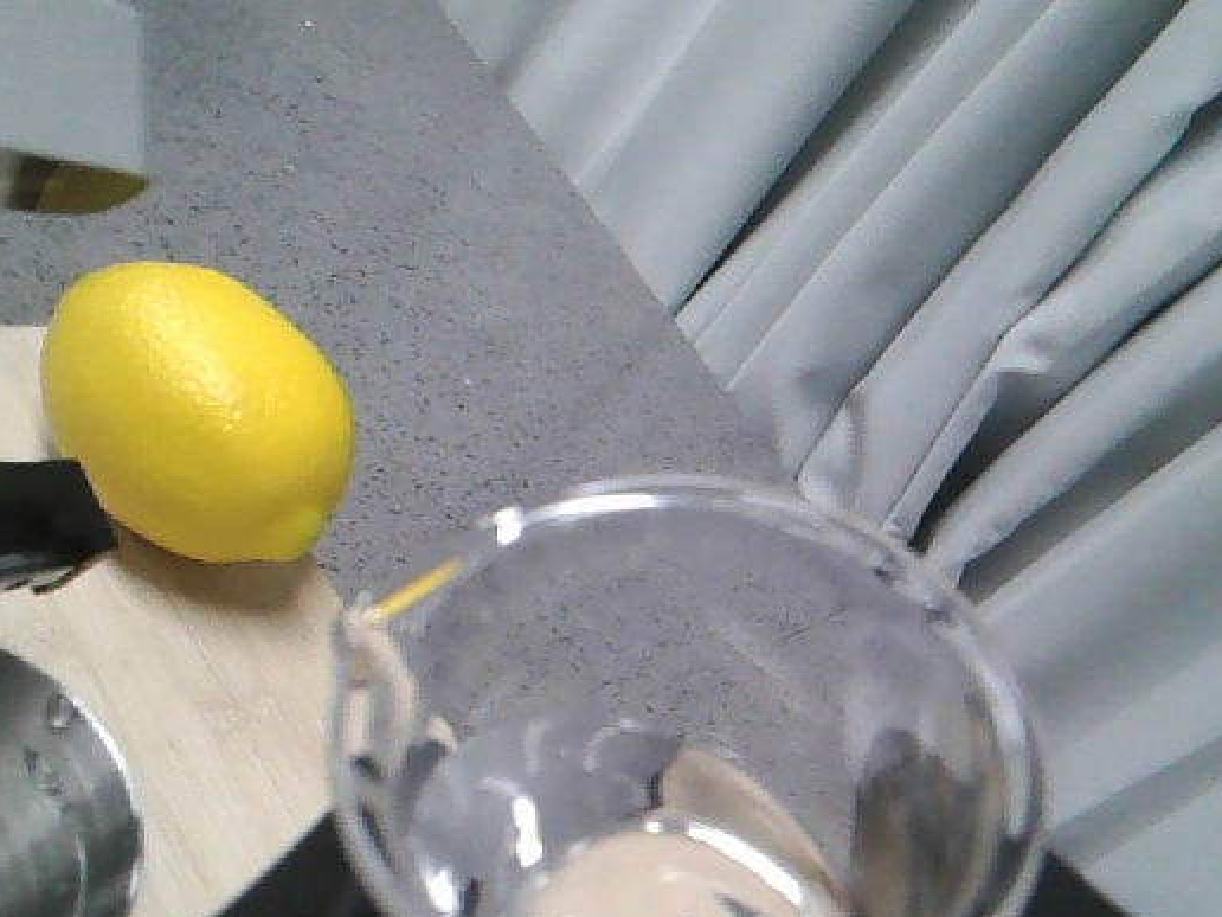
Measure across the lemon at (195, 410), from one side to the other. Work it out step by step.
Physical size ≈ 6.6 cm
Opposite edges: (127, 530), (260, 297)
Apparent size = √((260 − 127)² + (530 − 297)²) = 268 px
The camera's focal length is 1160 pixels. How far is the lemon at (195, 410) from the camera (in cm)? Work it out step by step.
Distance from the camera = focal length × physical size / apparent size = 1160 × 6.6 / 268 = 28.6 cm
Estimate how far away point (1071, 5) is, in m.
0.51
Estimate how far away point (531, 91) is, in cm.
71.7
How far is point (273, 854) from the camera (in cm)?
27.4
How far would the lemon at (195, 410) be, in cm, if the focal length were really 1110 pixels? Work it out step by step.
Distance from the camera = focal length × physical size / apparent size = 1110 × 6.6 / 268 = 27.3 cm
